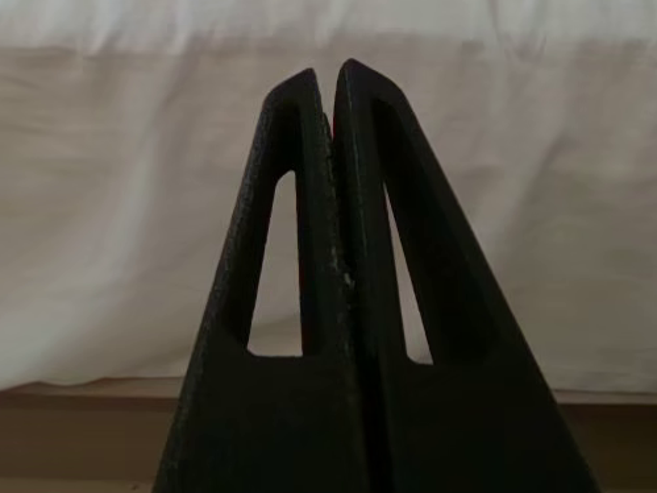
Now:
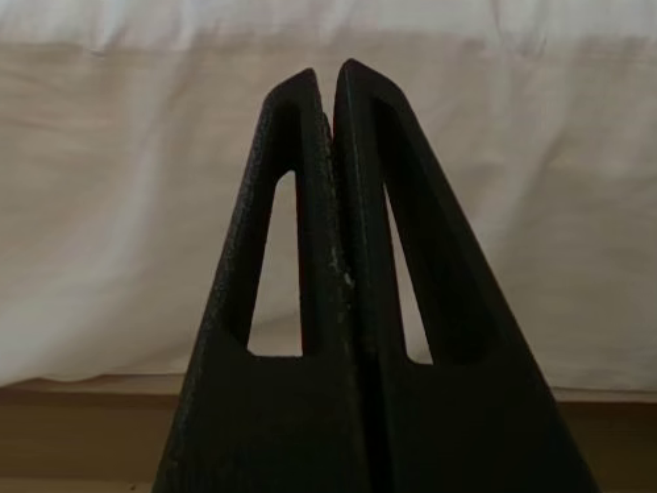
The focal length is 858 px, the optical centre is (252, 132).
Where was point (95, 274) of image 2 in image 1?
[92, 279]
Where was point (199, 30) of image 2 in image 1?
[194, 34]
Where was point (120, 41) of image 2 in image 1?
[114, 45]
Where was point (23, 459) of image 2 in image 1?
[24, 459]
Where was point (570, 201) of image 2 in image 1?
[570, 203]
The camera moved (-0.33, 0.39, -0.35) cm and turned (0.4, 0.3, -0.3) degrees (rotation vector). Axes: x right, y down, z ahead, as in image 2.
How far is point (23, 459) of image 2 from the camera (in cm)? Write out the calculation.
In image 1: (24, 459)
Lens distortion: small
With the camera's turn undone = (24, 459) rotated by (-0.4, -0.3, 0.3) degrees = (17, 465)
Disparity in x = 17 - 23 = -6 px, too small to triangulate
Estimated depth ≈ 77.8 cm
